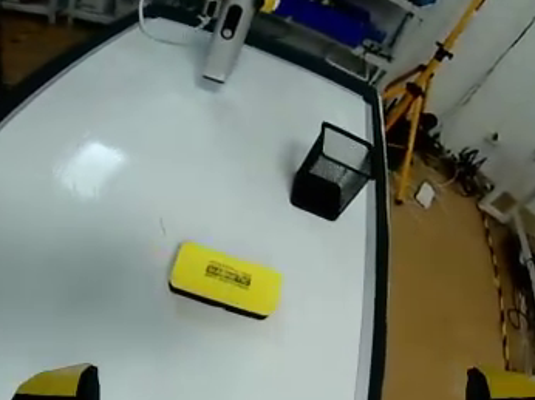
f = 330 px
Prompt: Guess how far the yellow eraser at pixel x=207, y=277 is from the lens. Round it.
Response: 31 centimetres

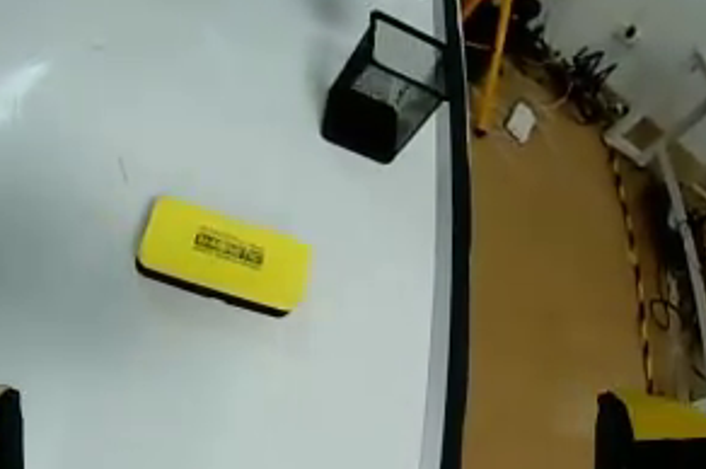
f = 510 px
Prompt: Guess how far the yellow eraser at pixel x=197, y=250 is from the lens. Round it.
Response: 32 centimetres

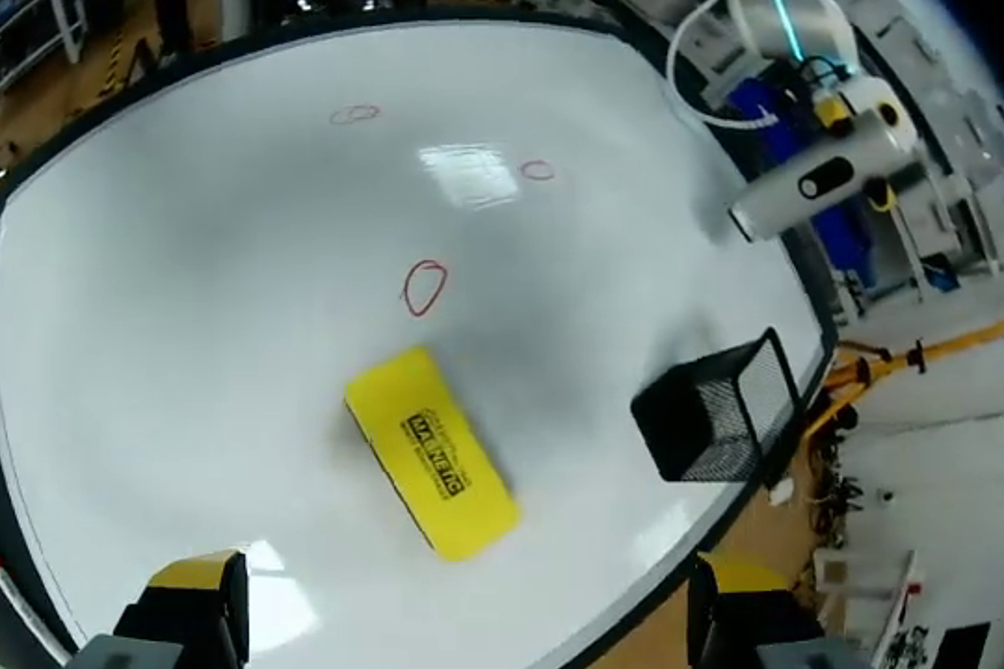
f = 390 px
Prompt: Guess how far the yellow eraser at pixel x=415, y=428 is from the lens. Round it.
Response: 19 centimetres

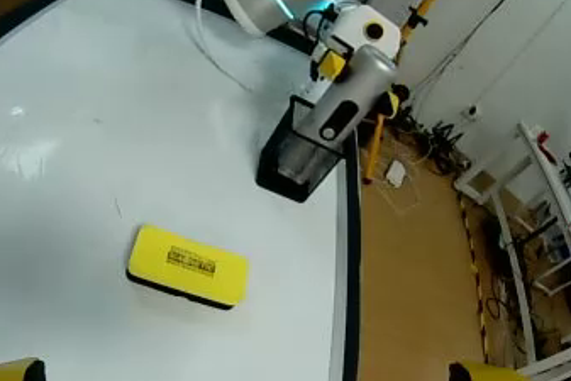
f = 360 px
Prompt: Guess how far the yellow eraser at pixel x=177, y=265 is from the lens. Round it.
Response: 32 centimetres

